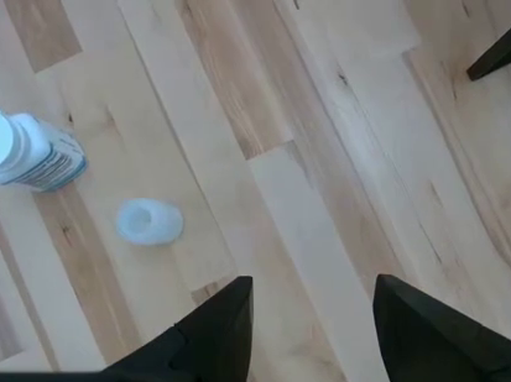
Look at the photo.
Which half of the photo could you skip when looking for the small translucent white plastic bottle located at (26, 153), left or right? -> right
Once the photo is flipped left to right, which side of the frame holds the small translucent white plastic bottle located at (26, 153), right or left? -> right
